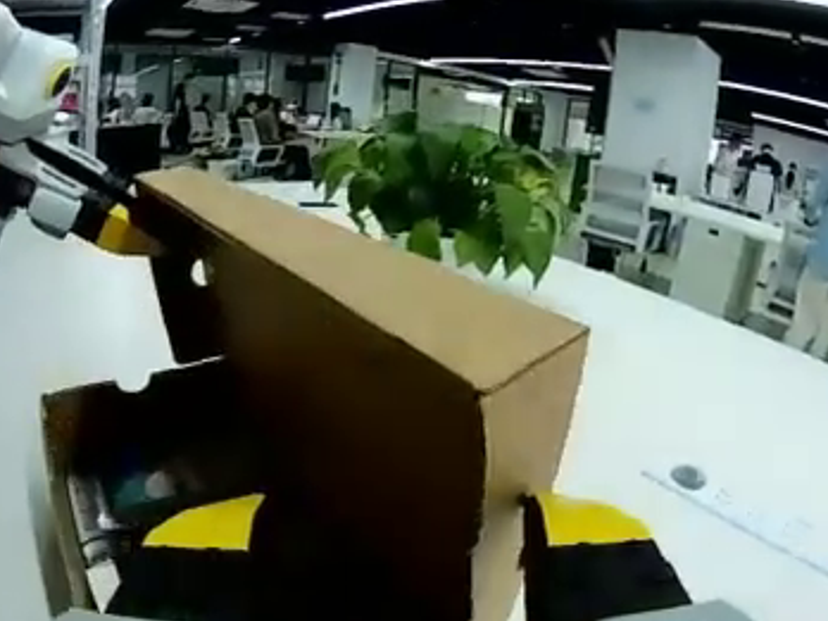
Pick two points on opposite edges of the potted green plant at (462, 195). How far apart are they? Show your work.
Physical size ≈ 37.1 cm
Edges: (320, 159), (565, 221)
Size in the image = sqrt((565 - 320)^2 + (221 - 159)^2) = 253 px
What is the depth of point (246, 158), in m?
5.281
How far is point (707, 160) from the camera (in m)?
4.782
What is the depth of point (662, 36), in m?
4.536
